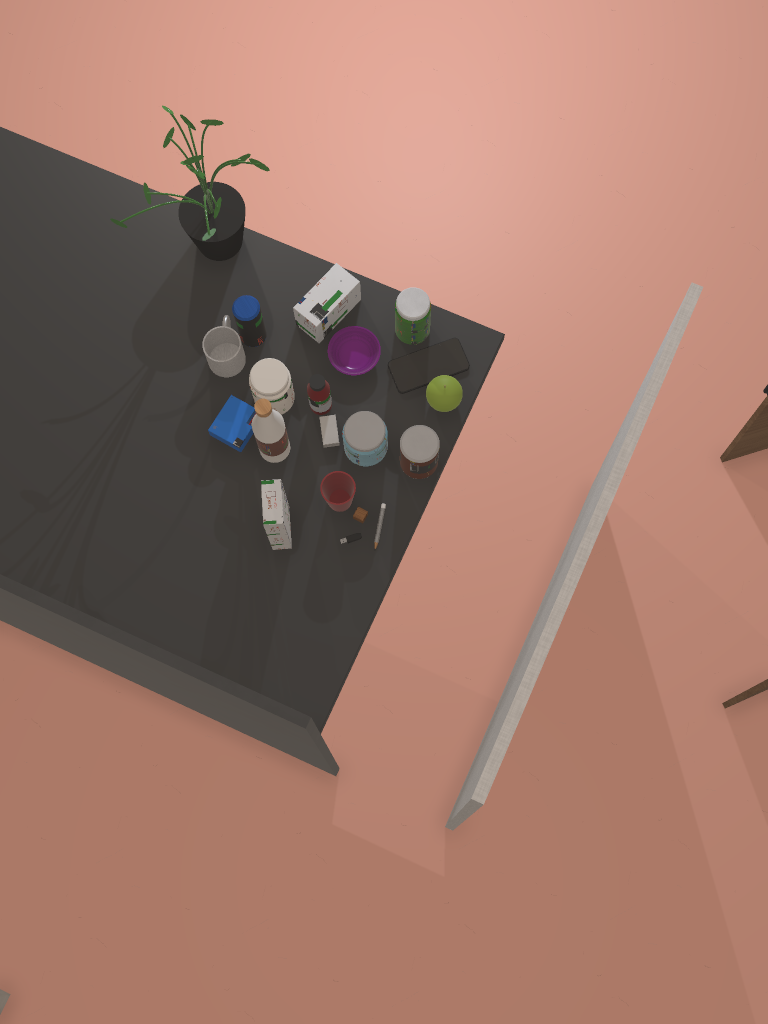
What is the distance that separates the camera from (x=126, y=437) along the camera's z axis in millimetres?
2517

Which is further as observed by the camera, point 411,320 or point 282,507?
point 411,320

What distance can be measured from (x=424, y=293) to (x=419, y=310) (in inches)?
1.43

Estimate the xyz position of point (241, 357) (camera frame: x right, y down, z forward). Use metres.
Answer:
(-0.277, -0.300, 2.511)

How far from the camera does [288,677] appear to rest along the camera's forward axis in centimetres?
238.6

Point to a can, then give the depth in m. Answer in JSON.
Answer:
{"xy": [249, 320], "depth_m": 2.441}

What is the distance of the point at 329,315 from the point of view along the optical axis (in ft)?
8.209

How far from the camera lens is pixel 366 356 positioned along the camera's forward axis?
2.553 meters

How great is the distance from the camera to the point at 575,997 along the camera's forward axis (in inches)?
112.90

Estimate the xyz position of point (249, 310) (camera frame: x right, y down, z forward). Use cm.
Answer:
(-25.4, -38.1, 244.1)

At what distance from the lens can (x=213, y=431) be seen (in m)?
2.486

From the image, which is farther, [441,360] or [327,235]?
[327,235]

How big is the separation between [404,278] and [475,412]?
1.343 feet

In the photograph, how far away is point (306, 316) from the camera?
249.3 cm

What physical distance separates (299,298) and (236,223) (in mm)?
195

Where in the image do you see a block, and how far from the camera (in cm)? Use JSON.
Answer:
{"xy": [329, 431], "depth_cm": 249.6}

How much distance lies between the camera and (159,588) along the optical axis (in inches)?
95.86

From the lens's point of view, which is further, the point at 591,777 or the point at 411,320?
the point at 591,777

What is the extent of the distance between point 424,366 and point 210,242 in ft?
1.572
